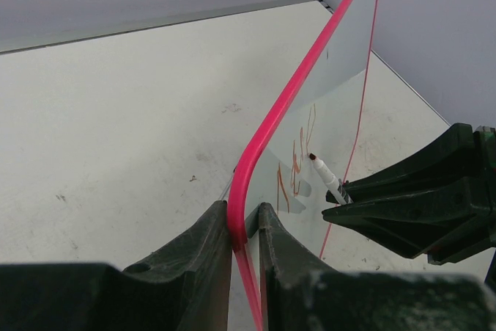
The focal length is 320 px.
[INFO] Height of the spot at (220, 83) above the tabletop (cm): 0.0
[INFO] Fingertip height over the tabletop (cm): 24.2
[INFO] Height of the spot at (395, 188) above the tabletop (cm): 21.1
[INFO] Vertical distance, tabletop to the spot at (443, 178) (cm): 24.2
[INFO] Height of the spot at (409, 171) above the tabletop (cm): 23.0
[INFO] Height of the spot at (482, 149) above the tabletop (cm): 27.5
